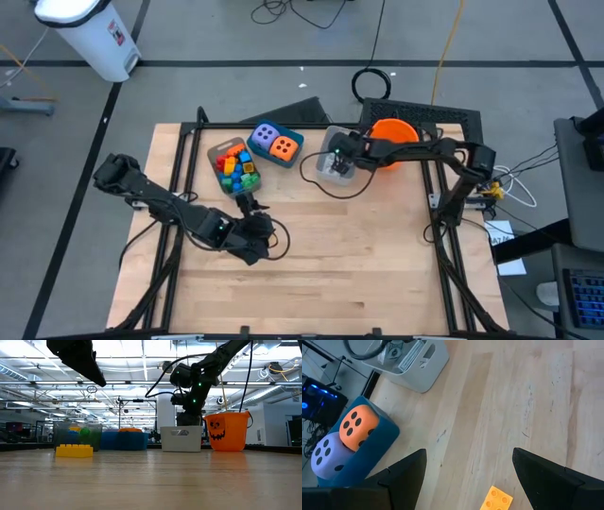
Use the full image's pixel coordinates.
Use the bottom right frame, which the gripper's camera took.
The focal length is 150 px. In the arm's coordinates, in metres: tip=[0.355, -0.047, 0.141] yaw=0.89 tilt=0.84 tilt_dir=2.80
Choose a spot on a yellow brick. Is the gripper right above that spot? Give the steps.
Yellow brick: pixel (495, 498)
Spot straight below the gripper: (494, 476)
Gap right in the image ≈ 0.001 m
Gap up in the image ≈ -0.031 m
Image right, in the arm's axes = (cos(yaw), sin(yaw)) = (cos(0.89), sin(0.89)) = (0.629, 0.777)
Image up, in the arm's axes = (-sin(yaw), cos(yaw)) = (-0.777, 0.629)
Move = gap right · image right + gap up · image up = 0.001 · (0.629, 0.777) + (-0.031) · (-0.777, 0.629) = (0.025, -0.019) m
Target = tip + move = (0.355, -0.047) + (0.025, -0.019) = (0.380, -0.066) m
Distance to move = √(0.025² + (-0.019)²) = 0.031 m
Lined up (within 0.02 m)? 0.031 ≥ 0.02, so no
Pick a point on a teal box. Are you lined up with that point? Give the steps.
Teal box: pixel (372, 460)
Spot straight below the gripper: (494, 476)
Gap right in the image ≈ -0.256 m
Gap up in the image ≈ 0.044 m
Image right, in the arm's axes = (cos(yaw), sin(yaw)) = (cos(0.89), sin(0.89)) = (0.629, 0.777)
Image up, in the arm's axes = (-sin(yaw), cos(yaw)) = (-0.777, 0.629)
Move = gap right · image right + gap up · image up = -0.256 · (0.629, 0.777) + 0.044 · (-0.777, 0.629) = (-0.195, -0.171) m
Target = tip + move = (0.355, -0.047) + (-0.195, -0.171) = (0.160, -0.218) m
Distance to move = √((-0.195)² + (-0.171)²) = 0.259 m
Lined up (within 0.02 m)? 0.259 ≥ 0.02, so no
